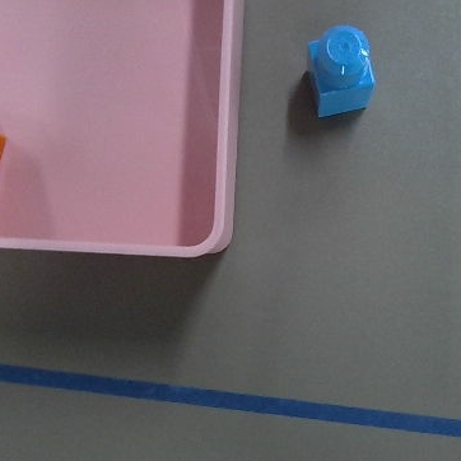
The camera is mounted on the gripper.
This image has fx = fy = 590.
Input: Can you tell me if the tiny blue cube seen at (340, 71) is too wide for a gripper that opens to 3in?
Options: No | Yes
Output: No
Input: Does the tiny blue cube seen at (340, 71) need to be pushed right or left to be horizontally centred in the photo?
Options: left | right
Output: left
